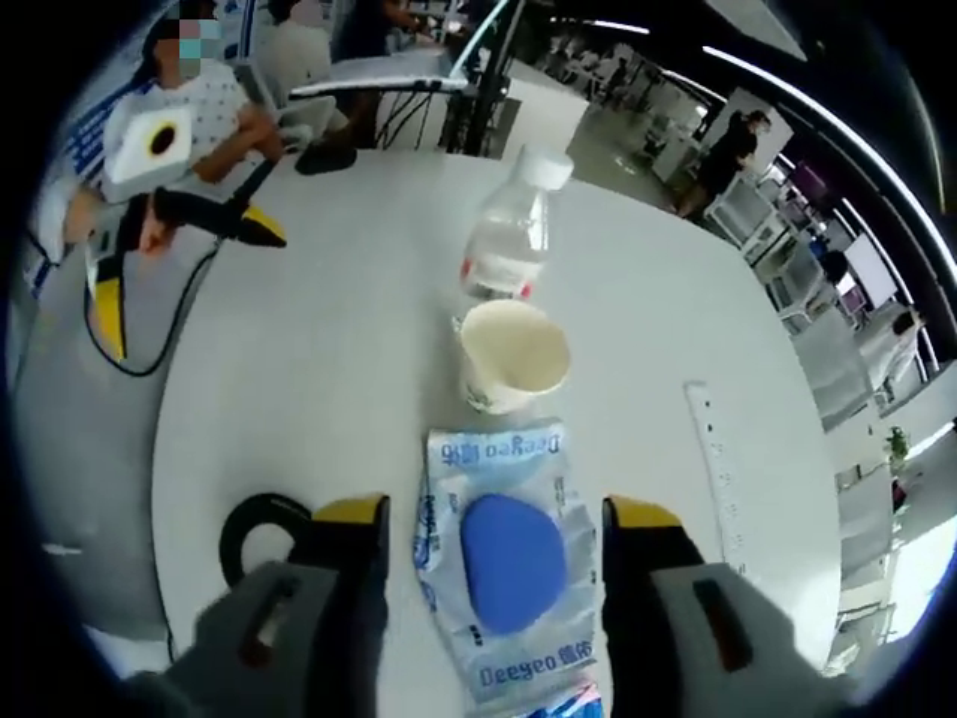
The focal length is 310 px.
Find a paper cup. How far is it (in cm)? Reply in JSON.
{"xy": [516, 358], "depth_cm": 19.8}
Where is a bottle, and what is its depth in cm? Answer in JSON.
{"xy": [506, 250], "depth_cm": 18.7}
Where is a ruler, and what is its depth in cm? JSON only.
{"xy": [706, 415], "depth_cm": 32.6}
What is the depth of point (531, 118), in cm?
143.5
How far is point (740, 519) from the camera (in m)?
0.265
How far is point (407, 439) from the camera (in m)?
0.228
